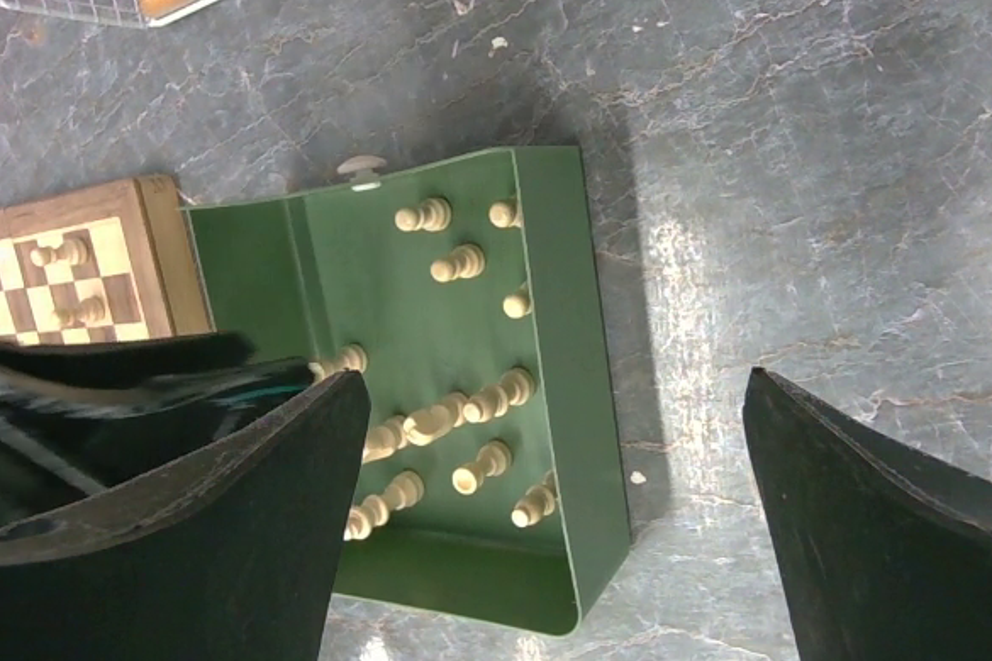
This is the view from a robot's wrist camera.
Sharing only one half of the picture, left or right, which half would mostly show the green tray at (319, 283)?

left

If this image were spun half a turn, would the gripper appear right of the pale pawn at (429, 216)?

no

